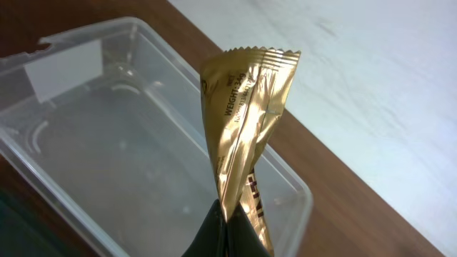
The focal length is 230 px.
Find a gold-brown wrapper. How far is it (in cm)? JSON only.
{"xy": [246, 76], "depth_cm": 8.3}
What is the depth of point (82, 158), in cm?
28.4
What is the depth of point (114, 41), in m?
0.294
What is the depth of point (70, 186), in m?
0.265
